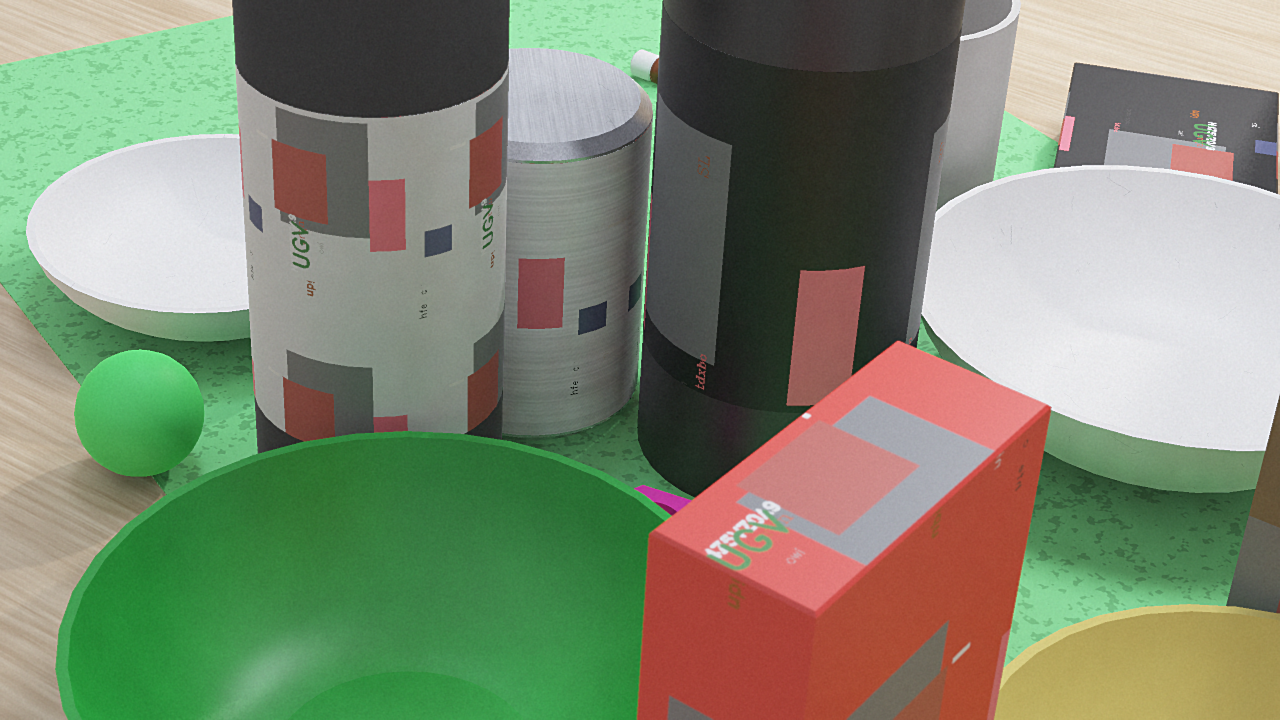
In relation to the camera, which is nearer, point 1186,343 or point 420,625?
point 420,625

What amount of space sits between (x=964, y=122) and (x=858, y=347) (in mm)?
150

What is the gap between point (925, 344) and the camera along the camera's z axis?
0.784 metres

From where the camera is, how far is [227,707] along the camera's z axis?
1.960 feet

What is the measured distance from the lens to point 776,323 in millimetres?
656

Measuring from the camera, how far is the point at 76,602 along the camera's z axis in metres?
0.565

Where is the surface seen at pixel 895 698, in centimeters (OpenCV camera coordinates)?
(5.2, 6.9, 44.7)

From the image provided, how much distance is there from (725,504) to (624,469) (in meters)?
0.289

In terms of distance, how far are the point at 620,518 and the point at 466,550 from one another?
1.93 inches

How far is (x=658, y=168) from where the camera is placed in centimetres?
66.4

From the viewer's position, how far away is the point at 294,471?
626mm

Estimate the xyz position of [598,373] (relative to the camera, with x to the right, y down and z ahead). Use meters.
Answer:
(-0.013, 0.004, 0.713)

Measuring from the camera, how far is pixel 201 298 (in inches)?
30.62

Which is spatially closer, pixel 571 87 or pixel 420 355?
pixel 420 355

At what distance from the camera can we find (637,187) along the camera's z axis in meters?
0.689

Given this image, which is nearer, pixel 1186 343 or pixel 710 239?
pixel 710 239

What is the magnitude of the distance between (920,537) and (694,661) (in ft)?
0.163

